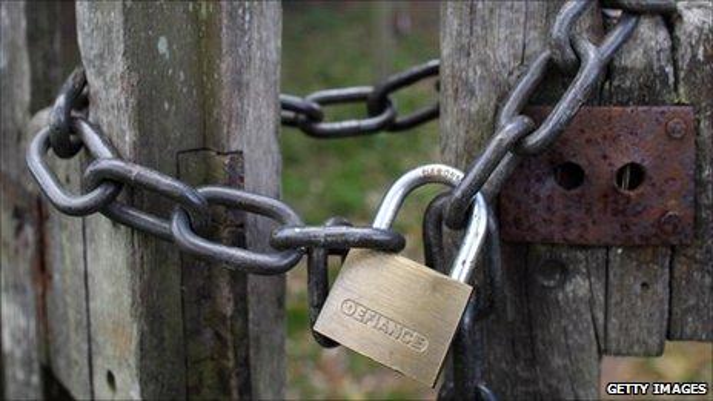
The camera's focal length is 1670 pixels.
From where the picture was taken, the rusty metal plate at pixel (606,180) is about 668 mm away.
The photo places the padlock at pixel (403,292) at a depth of 627 mm.
Along the camera's viewing axis, point (658,162) is 666 mm out.
